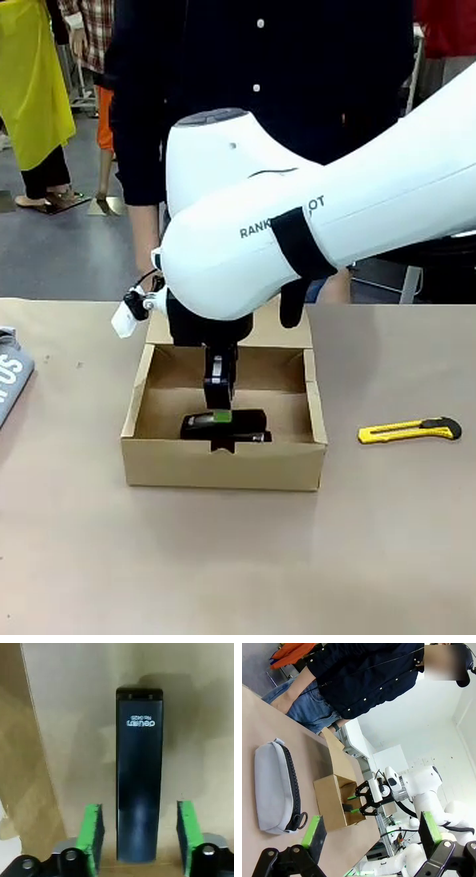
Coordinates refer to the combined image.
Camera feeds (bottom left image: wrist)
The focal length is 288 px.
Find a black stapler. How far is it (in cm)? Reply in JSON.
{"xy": [139, 772], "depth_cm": 17.7}
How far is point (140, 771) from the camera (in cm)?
17.7
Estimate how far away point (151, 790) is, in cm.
18.1
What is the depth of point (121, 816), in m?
0.187
